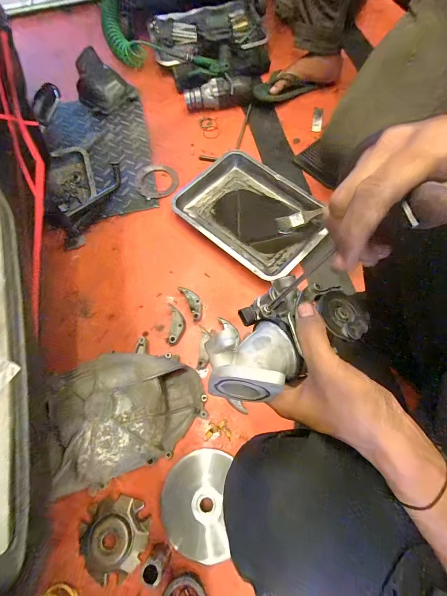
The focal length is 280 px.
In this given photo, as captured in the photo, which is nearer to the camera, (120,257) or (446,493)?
(446,493)

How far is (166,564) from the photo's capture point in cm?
45.8

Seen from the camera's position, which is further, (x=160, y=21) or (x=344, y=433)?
(x=160, y=21)

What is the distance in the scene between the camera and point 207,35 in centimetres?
89.5

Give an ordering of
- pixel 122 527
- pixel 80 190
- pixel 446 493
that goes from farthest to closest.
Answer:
pixel 80 190 → pixel 122 527 → pixel 446 493

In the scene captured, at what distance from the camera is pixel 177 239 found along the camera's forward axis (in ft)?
2.356

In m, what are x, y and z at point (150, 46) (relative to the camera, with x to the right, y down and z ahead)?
(-0.246, -0.853, 0.961)

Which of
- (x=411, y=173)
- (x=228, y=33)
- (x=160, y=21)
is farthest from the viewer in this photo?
(x=160, y=21)

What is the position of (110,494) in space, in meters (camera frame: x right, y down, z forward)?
(-0.201, 0.349, 0.505)

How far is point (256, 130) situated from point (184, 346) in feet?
2.187

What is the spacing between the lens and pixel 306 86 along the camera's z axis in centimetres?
86.7

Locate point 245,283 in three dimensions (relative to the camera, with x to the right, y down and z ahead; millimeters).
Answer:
(52, -35, 657)

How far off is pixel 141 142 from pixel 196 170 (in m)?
0.211

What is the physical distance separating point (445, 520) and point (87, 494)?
53.7cm

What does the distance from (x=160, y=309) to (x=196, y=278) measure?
112 mm

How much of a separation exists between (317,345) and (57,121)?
1.083 m

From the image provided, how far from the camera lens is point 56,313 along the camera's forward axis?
24.93 inches

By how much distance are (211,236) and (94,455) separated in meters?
0.481

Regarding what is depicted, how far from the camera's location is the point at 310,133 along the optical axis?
83.5 cm

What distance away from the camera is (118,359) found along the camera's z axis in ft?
1.807

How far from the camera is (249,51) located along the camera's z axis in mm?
922

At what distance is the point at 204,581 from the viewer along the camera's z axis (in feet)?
1.485

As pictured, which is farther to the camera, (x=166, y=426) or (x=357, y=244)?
(x=166, y=426)
